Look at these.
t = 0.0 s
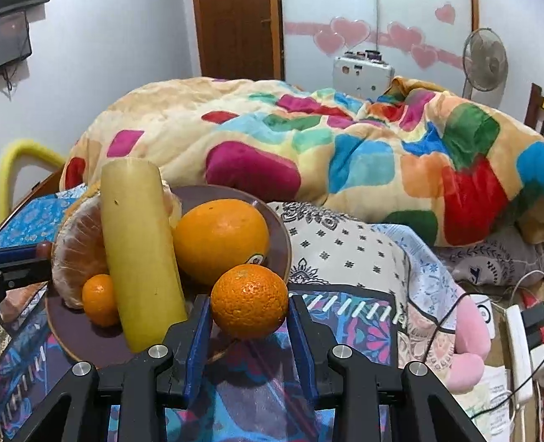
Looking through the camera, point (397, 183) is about 39cm away.
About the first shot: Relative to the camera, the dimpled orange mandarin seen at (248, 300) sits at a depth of 10cm.
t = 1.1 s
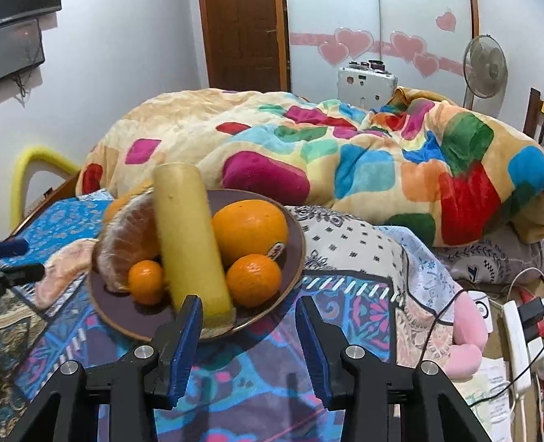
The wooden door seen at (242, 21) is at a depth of 199cm.
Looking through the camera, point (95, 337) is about 15cm away.
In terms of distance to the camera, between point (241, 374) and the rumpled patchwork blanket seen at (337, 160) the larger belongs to the rumpled patchwork blanket seen at (337, 160).
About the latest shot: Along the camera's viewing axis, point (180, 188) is 15cm out.
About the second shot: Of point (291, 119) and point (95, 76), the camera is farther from point (95, 76).
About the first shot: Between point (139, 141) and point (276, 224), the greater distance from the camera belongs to point (139, 141).
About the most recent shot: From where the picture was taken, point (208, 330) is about 13cm away.
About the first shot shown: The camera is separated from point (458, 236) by 35cm.
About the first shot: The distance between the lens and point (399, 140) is 49cm.
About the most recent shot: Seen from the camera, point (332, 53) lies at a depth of 159cm.
